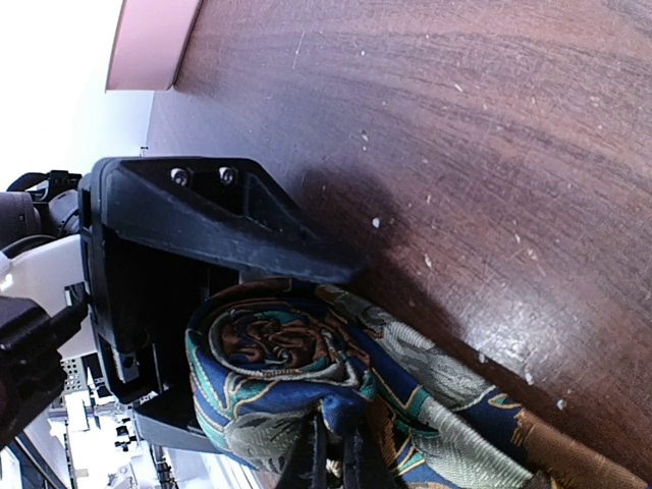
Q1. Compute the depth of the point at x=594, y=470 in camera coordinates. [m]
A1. Close to 0.047 metres.

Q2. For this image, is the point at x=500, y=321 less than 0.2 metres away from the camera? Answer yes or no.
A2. Yes

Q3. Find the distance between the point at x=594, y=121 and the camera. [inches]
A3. 2.0 inches or so.

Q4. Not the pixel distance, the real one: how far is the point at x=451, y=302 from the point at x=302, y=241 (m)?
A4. approx 0.042 metres

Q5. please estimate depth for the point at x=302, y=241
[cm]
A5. Roughly 9.2 centimetres from the viewpoint.

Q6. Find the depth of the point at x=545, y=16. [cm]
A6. About 5.6 centimetres.

